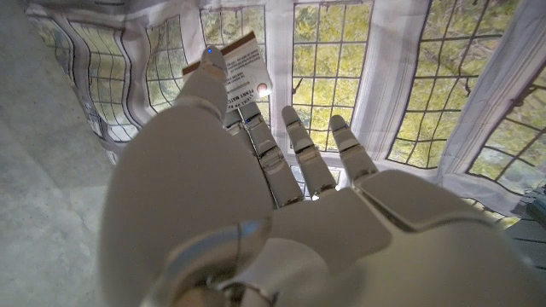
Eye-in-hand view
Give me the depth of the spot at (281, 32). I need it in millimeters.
443 millimeters.

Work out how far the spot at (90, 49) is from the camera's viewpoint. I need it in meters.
0.627 meters.

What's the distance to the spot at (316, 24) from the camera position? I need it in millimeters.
426 millimeters.

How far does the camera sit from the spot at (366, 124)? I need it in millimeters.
510 millimeters.

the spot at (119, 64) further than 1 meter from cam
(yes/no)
No.

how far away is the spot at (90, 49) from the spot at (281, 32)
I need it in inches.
25.6 inches.

